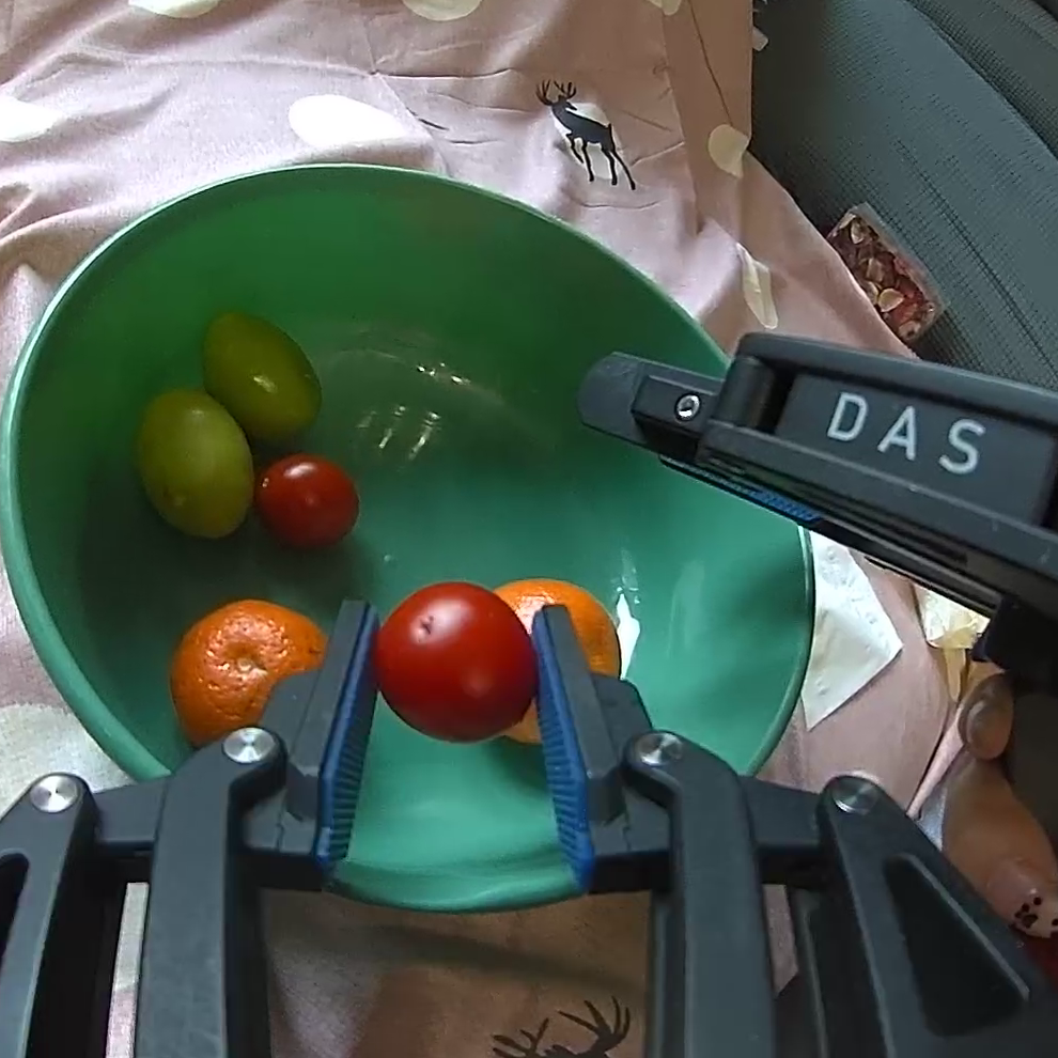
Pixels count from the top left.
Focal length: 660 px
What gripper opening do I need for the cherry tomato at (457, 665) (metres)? 0.027 metres
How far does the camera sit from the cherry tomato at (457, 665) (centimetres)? 10.4 centimetres
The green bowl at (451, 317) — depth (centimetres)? 23.2 centimetres
